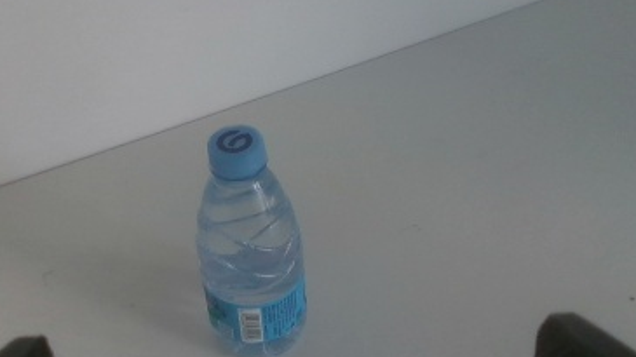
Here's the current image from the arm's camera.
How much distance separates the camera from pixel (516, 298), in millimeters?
The camera is 544 mm from pixel (516, 298).
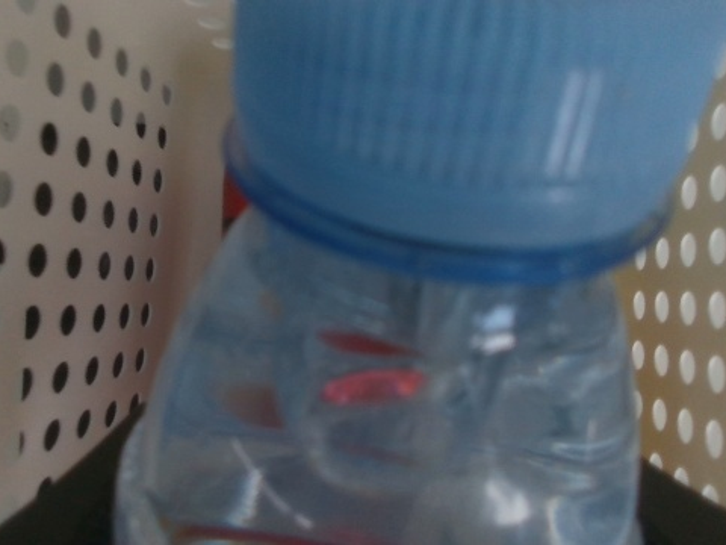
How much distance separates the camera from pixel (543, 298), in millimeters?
The camera is 271 mm from pixel (543, 298).
